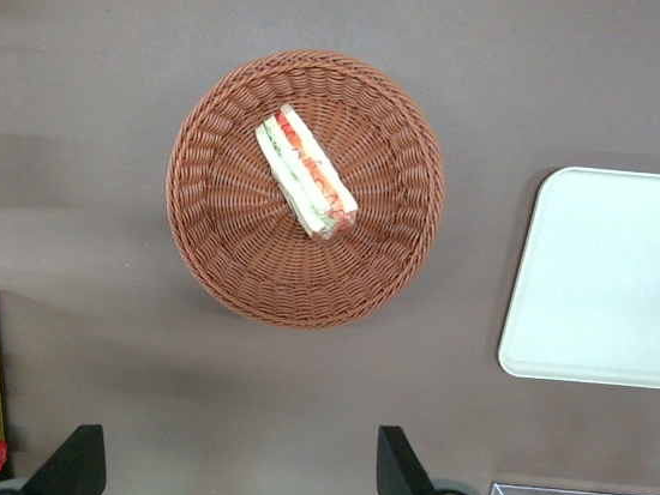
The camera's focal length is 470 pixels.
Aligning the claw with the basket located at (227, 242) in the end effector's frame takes 4.7 cm left and 3.6 cm up.
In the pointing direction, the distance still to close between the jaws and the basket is 39.9 cm.
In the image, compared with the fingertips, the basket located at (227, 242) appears higher.
